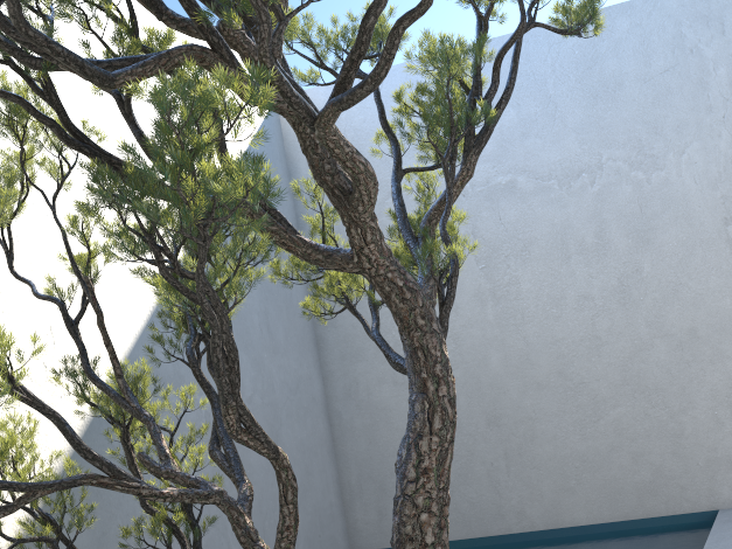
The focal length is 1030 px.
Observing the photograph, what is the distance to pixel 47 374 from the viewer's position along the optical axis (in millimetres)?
4063

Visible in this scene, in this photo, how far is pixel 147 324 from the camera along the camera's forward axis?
4.71 metres

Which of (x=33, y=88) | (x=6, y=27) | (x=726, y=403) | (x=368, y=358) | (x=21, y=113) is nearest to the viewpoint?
(x=6, y=27)

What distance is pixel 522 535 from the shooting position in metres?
5.65

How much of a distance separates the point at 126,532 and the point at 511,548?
8.79ft

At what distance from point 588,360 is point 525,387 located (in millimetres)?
387

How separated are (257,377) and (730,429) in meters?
2.49

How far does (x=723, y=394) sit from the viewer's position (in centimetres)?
525

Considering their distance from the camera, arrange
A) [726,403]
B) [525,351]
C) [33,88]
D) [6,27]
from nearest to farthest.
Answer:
[6,27] → [33,88] → [726,403] → [525,351]

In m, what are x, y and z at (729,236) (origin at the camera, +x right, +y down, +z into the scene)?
(1.89, -0.20, 5.26)

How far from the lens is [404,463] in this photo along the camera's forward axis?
9.06 feet

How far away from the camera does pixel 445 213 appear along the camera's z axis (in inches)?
123

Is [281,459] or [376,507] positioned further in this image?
[376,507]

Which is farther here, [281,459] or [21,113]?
[21,113]

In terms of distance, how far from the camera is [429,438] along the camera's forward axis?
275cm

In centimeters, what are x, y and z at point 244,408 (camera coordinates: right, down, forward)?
(-31, 35, 269)

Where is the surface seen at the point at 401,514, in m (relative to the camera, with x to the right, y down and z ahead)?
(0.09, 0.64, 2.72)

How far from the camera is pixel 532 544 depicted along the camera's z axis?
5492mm

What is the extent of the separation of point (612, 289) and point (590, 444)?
0.85 m

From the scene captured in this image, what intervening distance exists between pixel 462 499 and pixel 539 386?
0.79 m

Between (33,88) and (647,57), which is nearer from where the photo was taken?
(33,88)

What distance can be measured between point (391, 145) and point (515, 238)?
246cm

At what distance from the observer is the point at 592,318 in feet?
18.2
